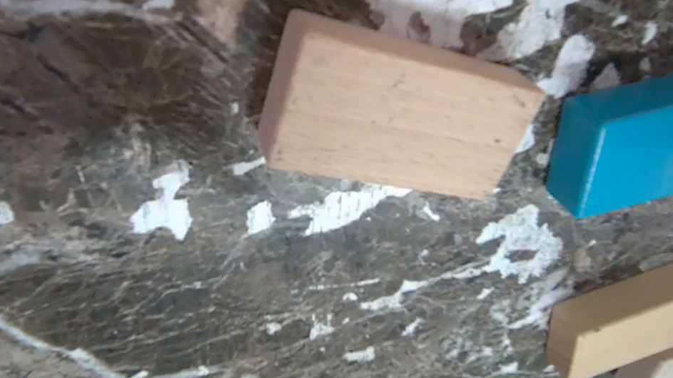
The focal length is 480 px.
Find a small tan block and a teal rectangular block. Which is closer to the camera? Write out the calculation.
Small tan block: at (650, 312), depth ≈ 16.9 cm
Teal rectangular block: at (650, 139), depth ≈ 12.4 cm
Compare the depths: 12.4 < 16.9
Closer to the camera: teal rectangular block
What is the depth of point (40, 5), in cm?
8.9
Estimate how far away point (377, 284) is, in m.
0.149
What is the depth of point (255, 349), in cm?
15.1
